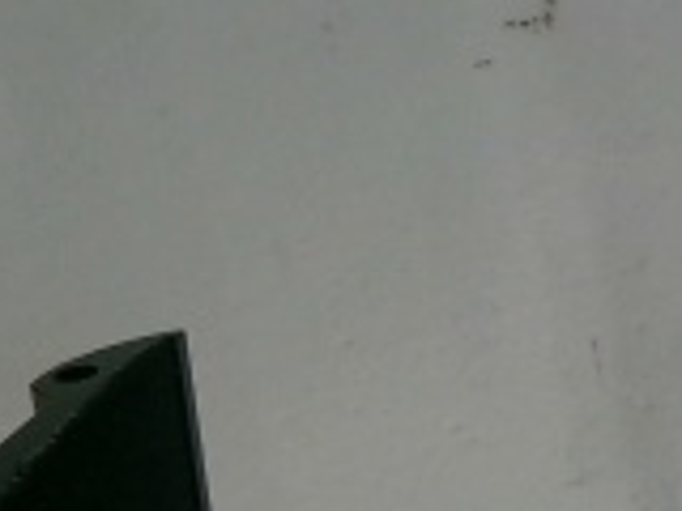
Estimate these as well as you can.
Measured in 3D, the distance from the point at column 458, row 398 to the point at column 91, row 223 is eleven centimetres.
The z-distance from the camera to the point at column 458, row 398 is twenty-seven centimetres.
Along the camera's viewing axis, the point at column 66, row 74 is twenty-seven centimetres out.
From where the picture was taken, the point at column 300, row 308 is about twenty-seven centimetres away.
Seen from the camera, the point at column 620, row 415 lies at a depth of twenty-six centimetres.
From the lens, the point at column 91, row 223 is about twenty-eight centimetres away.
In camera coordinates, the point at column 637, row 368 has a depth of twenty-six centimetres.
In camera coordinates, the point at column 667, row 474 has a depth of twenty-six centimetres.
